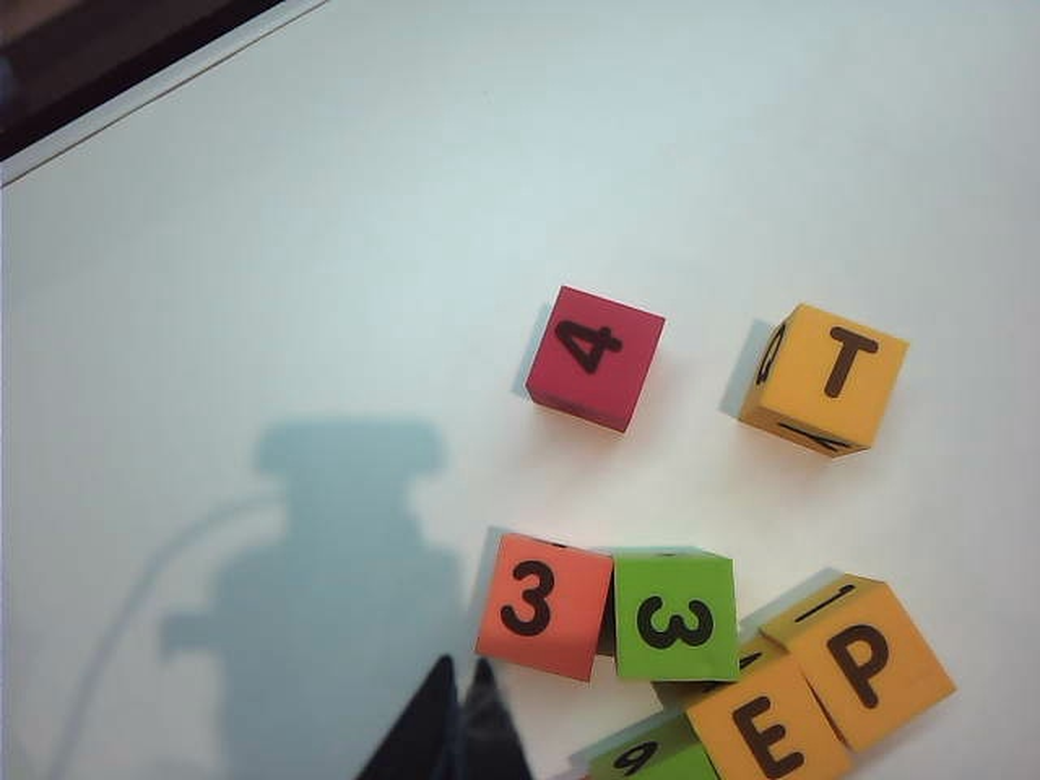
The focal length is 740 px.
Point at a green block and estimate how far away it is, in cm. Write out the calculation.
Pixel: (673, 597)
Edges: (674, 555), (677, 680)
Span in pixels = √((677 - 674)² + (680 - 555)²) = 125 px
Real span ≈ 5.1 cm
Depth = focal length · real span / span in pixels = 740 · 5.1 / 125 = 30.2 cm
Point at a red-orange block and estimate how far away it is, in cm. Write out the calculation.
Pixel: (546, 597)
Edges: (531, 666), (560, 544)
Span in pixels = √((560 - 531)² + (666 - 544)²) = 125 px
Real span ≈ 5.2 cm
Depth = focal length · real span / span in pixels = 740 · 5.2 / 125 = 30.8 cm
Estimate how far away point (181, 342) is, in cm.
40.3
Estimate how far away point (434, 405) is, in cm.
38.7
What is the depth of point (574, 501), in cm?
37.4
